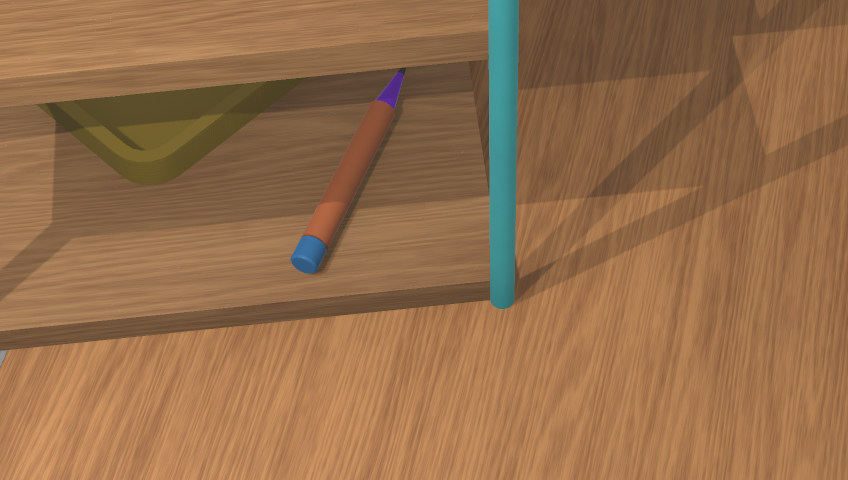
(1) Let me check the distance from the marker at (347, 178) to pixel (121, 284). Measure in mm.
Solution: 119 mm.
(2) Distance from pixel (157, 94) to pixel (423, 141)? Measure in mm.
Solution: 141 mm.
(3) What's the depth to the marker at (347, 178)? Measure in mm.
Solution: 803 mm.
(4) What depth does the camera see pixel (157, 94) at? Measure in mm.
Solution: 853 mm.
(5) what depth is pixel (402, 464) at
Measure in mm.
Solution: 746 mm.
(6) what is distance of pixel (121, 284) to the camera
Measure in mm.
Solution: 788 mm.
(7) distance from camera to pixel (242, 87)? Measure in mm.
Solution: 833 mm.
(8) Please report the distance between the lens and pixel (95, 104). Measure in mm.
Solution: 851 mm.
